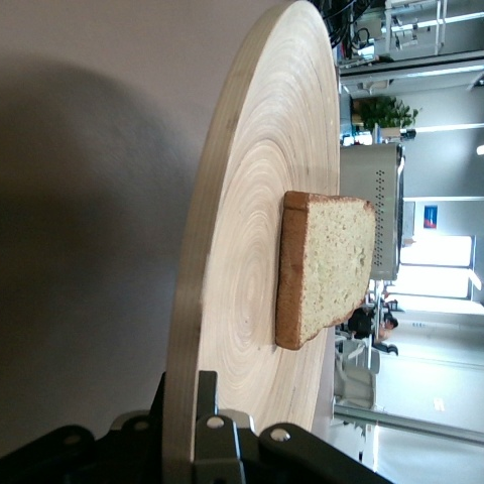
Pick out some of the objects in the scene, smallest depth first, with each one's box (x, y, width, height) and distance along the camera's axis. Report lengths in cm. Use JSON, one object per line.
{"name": "bread slice", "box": [275, 192, 101, 158], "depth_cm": 29.8}
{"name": "gray metal box", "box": [340, 143, 64, 138], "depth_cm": 66.8}

